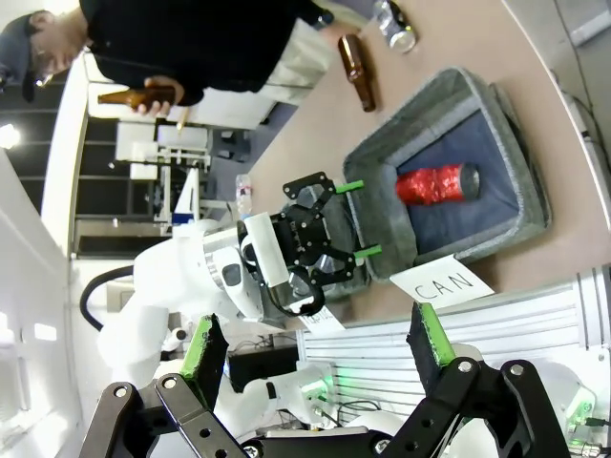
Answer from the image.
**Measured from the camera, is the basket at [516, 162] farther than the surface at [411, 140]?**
no

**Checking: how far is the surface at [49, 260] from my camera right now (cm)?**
Around 398.1 centimetres.

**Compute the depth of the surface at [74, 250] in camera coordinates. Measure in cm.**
About 544.7 centimetres from the camera.

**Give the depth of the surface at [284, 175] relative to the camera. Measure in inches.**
I'd estimate 40.0 inches.

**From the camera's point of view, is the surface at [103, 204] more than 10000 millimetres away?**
no

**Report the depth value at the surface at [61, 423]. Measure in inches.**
It's about 124.1 inches away.

